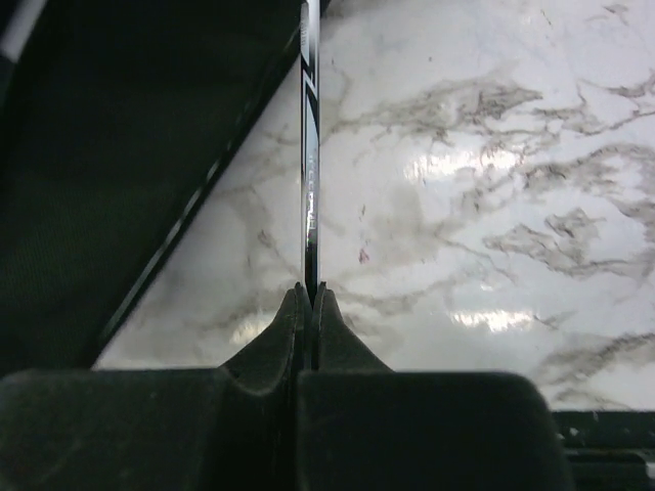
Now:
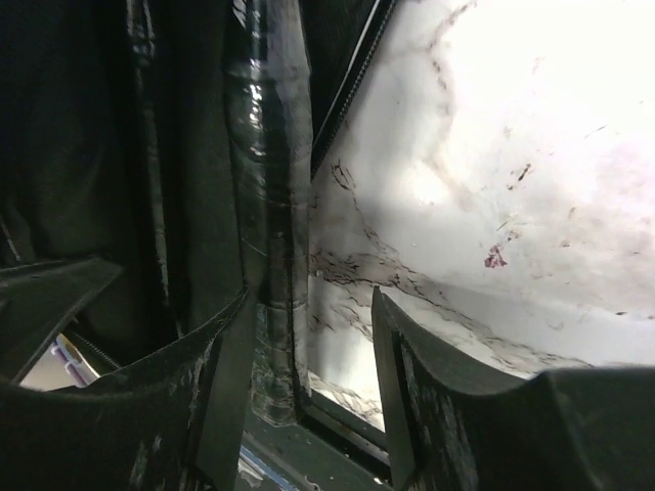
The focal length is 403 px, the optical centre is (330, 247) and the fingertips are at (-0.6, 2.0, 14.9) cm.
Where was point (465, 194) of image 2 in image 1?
[340, 229]
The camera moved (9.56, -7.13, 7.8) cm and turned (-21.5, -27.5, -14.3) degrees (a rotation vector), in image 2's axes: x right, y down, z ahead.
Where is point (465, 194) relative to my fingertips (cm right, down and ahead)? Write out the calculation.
In image 1: (340, 229)
Lens distortion: small
With the camera's turn undone = (340, 229) rotated by (21.5, 27.5, 14.3) degrees = (594, 83)
Shift in x = 594 − 465 = 129 px
Pixels from centre = 594 − 330 = 264 px
Depth = (focal length × move right − pixels from centre × move ahead) / shift = (403 × 9.56 − 264 × 7.8) / 129 = (3852.68 − 2059.2) / 129 = 1793.48 / 129 = 13.9 cm
Right of the camera = (x − centre x) × depth / focal length = (465 − 330) × 13.9 / 403 = 4.7 cm
Down from the camera = (y − centre y) × depth / focal length = (194 − 247) × 13.9 / 403 = -1.8 cm
Offset = (right, down, depth) − fingertips = (4.7, -1.8, 13.9) − (-0.6, 2.0, 14.9) = (5.3, -3.8, -1.0) cm
If I closed now, would that point be between the fingertips? no
